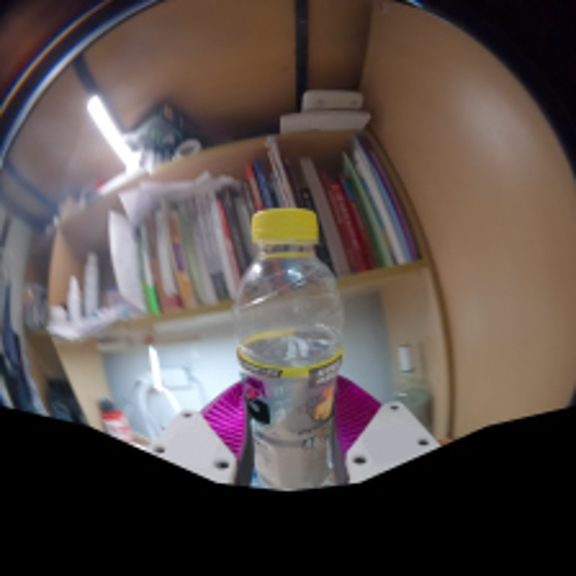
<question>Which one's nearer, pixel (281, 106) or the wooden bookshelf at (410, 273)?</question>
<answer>the wooden bookshelf at (410, 273)</answer>
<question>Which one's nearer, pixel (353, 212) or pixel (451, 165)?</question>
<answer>pixel (451, 165)</answer>
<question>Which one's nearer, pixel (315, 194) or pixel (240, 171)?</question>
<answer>pixel (315, 194)</answer>
